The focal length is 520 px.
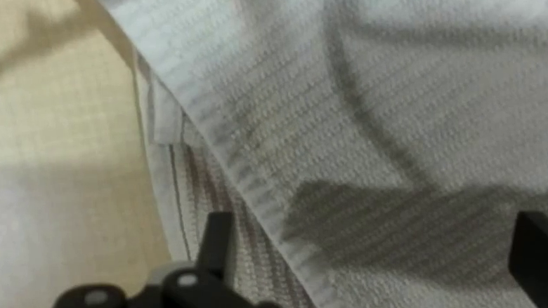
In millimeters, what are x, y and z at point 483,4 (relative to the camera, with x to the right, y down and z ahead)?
(75, -54, 188)

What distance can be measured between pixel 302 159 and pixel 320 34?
0.153 feet

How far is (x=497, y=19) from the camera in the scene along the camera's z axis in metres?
0.19

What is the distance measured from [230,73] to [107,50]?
5.0 cm

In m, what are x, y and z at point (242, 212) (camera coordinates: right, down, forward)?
(-0.012, 0.023, 0.198)

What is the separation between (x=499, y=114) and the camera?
0.19 metres

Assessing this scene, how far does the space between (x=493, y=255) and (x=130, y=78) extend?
6.09 inches

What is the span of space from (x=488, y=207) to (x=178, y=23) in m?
0.13

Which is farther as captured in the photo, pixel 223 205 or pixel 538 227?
pixel 223 205

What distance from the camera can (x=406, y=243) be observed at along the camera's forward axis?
0.629ft

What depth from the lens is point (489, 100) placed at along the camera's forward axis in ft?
0.62

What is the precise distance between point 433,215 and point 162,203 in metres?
0.10

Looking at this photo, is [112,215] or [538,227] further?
[112,215]

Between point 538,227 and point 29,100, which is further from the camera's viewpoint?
point 29,100

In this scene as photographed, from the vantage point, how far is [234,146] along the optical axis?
192 mm

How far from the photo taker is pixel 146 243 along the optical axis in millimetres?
204

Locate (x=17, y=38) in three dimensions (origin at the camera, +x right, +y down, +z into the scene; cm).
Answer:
(-10.0, -4.5, 20.5)

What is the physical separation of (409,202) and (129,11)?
12.6 cm

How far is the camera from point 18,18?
205mm

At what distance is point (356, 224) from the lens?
0.19m

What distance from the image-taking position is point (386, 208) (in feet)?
0.63
